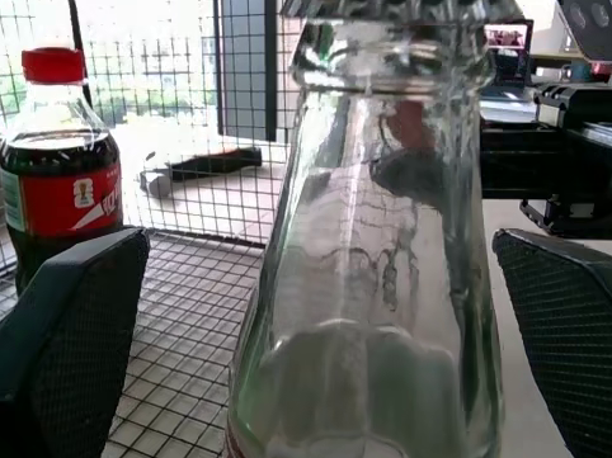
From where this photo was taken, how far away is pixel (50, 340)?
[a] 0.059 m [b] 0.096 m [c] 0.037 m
a
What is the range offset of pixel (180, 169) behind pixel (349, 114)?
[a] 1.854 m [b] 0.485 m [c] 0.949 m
b
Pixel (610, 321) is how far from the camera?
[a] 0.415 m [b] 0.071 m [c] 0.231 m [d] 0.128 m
b
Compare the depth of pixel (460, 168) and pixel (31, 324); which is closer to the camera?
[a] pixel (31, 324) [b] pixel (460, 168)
a
